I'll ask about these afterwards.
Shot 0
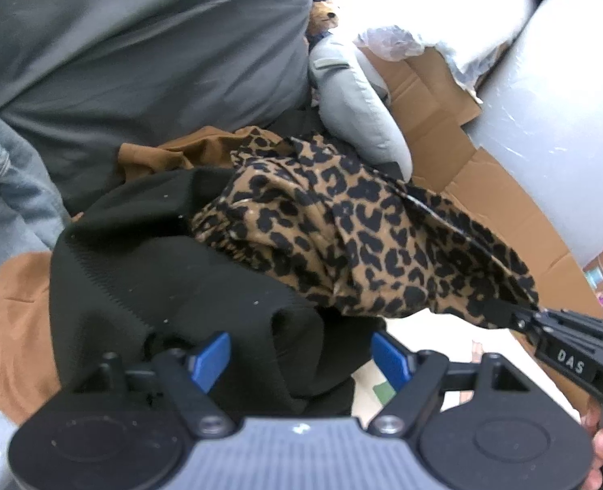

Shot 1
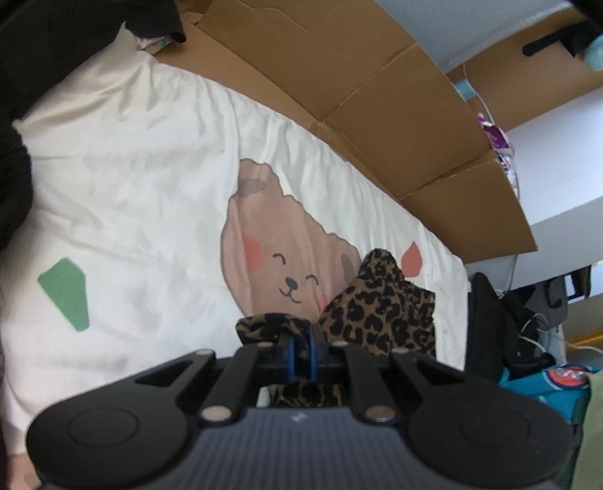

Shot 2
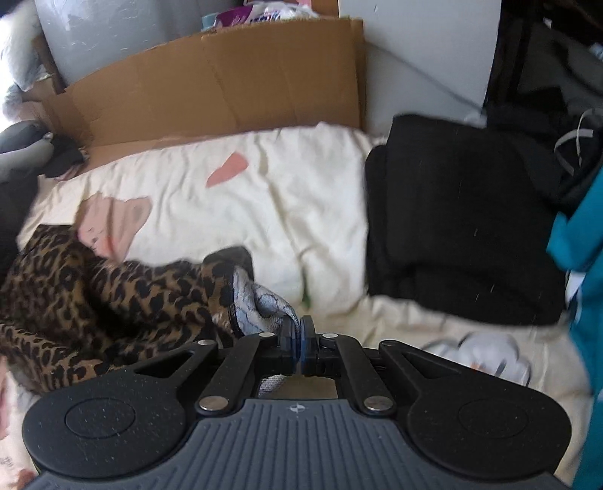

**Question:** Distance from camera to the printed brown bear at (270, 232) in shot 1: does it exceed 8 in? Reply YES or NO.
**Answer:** YES.

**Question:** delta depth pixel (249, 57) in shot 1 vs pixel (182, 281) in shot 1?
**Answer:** 5.6 in.

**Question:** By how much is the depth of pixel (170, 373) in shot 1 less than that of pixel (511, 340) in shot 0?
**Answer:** 17.6 in.

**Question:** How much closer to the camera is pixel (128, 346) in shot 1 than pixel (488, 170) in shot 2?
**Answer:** 4.4 in.

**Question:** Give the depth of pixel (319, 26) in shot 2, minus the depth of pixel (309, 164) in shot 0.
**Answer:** 2.0 in.

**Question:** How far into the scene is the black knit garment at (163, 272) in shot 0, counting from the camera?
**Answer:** 7.0 in.

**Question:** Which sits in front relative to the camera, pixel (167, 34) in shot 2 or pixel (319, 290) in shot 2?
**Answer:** Pixel (319, 290) in shot 2.

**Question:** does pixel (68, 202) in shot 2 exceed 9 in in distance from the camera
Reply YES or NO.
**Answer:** YES.

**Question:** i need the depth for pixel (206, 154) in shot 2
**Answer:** 17.3 in.

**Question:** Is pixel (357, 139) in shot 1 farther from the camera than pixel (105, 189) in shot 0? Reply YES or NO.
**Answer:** YES.

